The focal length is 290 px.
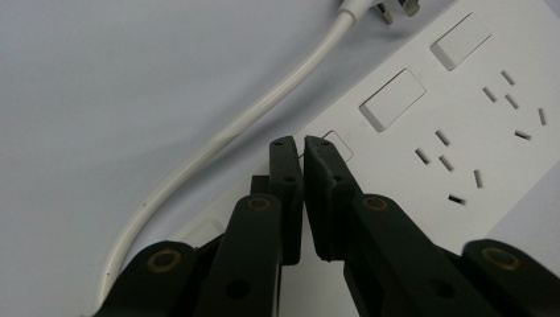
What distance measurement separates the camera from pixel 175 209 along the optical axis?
0.132 m

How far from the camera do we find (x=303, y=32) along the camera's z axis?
0.148 metres

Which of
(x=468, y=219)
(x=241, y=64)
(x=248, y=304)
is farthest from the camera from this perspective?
(x=241, y=64)

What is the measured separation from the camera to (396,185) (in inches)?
4.63

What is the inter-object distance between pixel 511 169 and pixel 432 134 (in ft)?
0.128

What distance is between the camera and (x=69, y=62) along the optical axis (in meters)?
0.134

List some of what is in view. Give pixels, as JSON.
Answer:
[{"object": "plug", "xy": [414, 8]}, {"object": "rocker switch", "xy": [341, 145]}]

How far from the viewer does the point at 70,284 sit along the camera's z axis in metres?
0.124

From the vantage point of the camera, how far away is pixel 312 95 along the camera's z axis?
5.70 inches

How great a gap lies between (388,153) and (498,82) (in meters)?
0.062

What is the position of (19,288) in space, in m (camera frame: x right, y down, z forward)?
(-0.112, 0.056, 0.122)

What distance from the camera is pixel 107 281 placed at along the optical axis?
0.120 meters

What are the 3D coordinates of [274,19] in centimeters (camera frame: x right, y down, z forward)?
(-0.3, -7.2, 14.7)

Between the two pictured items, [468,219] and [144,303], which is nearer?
[144,303]

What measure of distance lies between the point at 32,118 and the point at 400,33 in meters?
0.186

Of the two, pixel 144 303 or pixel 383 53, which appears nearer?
pixel 144 303

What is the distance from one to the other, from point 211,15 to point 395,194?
0.122 m

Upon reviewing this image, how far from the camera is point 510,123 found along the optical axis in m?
0.126
